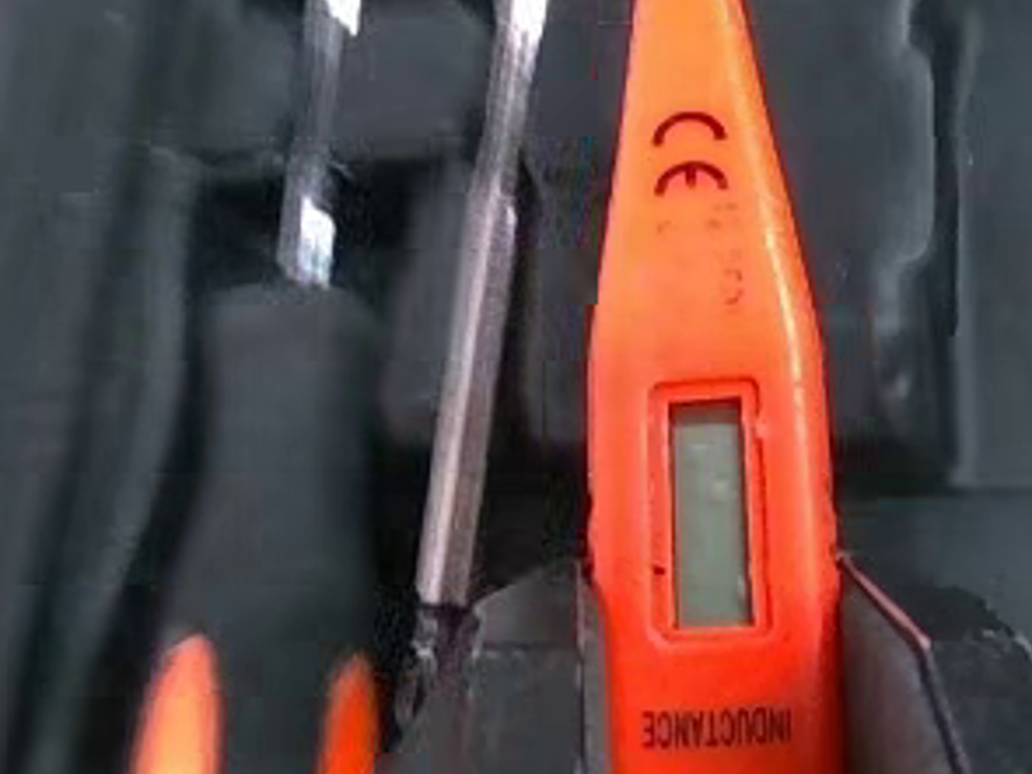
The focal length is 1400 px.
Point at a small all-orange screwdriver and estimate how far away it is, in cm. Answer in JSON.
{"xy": [711, 565], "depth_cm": 8.9}
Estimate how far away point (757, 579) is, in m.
0.09
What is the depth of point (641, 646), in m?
0.09
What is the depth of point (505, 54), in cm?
14.3
